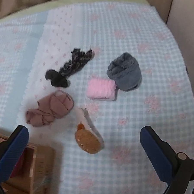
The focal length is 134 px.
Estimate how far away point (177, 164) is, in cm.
5.8
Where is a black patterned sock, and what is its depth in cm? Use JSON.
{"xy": [72, 69], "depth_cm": 38.5}
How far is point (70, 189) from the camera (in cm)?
25.8
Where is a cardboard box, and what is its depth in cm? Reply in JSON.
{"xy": [39, 167], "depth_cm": 23.1}
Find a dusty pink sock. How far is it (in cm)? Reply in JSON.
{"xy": [52, 108], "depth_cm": 34.4}
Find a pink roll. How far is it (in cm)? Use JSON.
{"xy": [101, 89], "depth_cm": 32.3}
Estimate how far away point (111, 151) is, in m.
0.286
